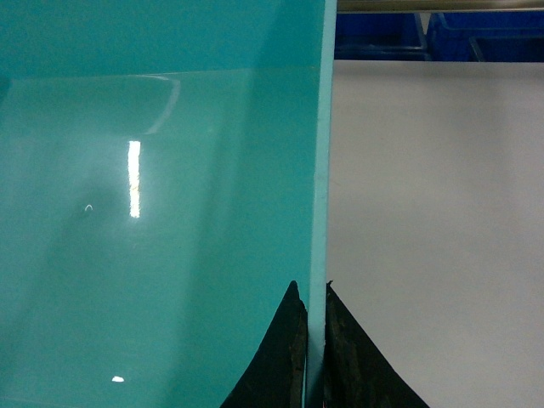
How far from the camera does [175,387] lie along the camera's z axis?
0.165m

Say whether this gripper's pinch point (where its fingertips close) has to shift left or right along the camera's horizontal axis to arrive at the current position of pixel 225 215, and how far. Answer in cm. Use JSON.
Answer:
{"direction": "left", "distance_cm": 3.8}

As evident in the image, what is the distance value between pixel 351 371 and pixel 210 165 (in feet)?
0.515

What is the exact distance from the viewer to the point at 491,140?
1.297 feet

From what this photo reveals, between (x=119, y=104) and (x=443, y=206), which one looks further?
(x=443, y=206)

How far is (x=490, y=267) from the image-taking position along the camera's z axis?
32.0cm

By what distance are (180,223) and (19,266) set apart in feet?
0.335

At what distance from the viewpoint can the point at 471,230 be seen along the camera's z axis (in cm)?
34.1

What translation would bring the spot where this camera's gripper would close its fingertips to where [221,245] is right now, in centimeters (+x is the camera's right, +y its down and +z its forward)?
(-4.0, -0.4, 8.3)

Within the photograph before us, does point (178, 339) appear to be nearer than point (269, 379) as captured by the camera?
No

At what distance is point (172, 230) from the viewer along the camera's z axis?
19.2 centimetres

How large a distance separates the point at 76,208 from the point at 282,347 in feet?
0.616

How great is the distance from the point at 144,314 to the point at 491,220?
33.5cm

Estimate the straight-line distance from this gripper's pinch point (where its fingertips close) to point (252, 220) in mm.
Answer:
89

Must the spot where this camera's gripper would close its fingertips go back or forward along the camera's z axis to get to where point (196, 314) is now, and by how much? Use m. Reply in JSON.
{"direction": "forward", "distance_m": 0.072}

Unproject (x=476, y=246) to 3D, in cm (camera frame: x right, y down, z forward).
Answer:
(19.4, 3.6, 33.2)

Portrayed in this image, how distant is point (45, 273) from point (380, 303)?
0.855 ft

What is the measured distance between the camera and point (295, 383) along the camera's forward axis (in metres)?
0.063

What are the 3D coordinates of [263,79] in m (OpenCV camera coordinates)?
(-0.009, -0.081, 0.211)

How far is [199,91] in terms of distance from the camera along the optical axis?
0.717ft

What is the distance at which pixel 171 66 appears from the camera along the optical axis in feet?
0.722

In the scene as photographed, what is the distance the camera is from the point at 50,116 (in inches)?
9.19

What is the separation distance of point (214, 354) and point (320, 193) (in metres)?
0.113

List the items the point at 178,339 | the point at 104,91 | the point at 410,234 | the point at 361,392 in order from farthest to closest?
the point at 410,234 → the point at 104,91 → the point at 178,339 → the point at 361,392

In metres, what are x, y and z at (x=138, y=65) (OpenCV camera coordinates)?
(-0.092, -0.094, 0.223)

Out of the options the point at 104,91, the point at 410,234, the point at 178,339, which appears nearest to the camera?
the point at 178,339

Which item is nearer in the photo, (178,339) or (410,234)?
(178,339)
